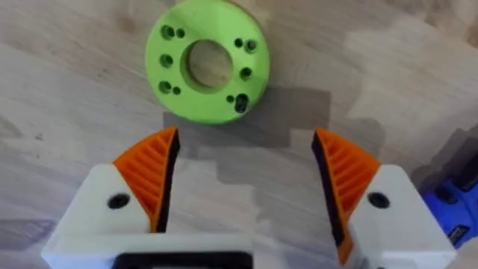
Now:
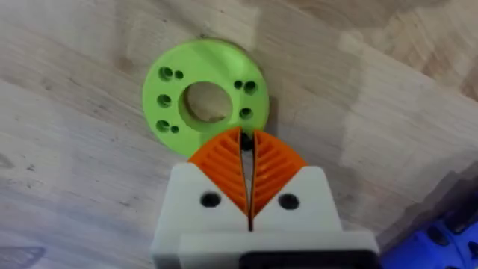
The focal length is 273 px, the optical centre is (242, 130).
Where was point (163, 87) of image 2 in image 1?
[165, 47]
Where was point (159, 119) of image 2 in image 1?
[161, 80]
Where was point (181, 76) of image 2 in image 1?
[182, 35]
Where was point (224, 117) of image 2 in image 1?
[225, 78]
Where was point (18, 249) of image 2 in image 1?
[28, 222]
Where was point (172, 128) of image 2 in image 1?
[174, 89]
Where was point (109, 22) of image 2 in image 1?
out of view
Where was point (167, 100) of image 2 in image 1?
[169, 60]
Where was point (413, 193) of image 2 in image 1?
[420, 153]
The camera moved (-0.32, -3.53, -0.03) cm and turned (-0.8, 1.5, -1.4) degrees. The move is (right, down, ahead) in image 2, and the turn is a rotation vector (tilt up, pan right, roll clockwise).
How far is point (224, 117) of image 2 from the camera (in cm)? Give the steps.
Same point in image 1: (225, 78)
Lens distortion: small
Without the rotation = (225, 78) rotated by (0.8, -1.5, 1.4) degrees = (219, 73)
Shift in y = 73 − 117 = -44 px
Pixels from centre = 73 − 130 = -57 px
Depth = (focal length × move down − pixels from centre × move ahead) ÷ shift = (273 × (-3.53) − (-57) × (-0.03)) ÷ (-44) = (-963.69 − 1.71) ÷ (-44) = -965.4 ÷ (-44) = 21.9 cm
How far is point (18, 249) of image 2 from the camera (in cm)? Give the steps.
Same point in image 1: (28, 222)
Lens distortion: small
Without the rotation = (28, 222) rotated by (0.8, -1.5, 1.4) degrees = (15, 214)
Shift in y = 214 − 249 = -35 px
Pixels from centre = 214 − 130 = 84 px
Depth = (focal length × move down − pixels from centre × move ahead) ÷ shift = (273 × (-3.53) − 84 × (-0.03)) ÷ (-35) = (-963.69 − (-2.52)) ÷ (-35) = -961.17 ÷ (-35) = 27.5 cm
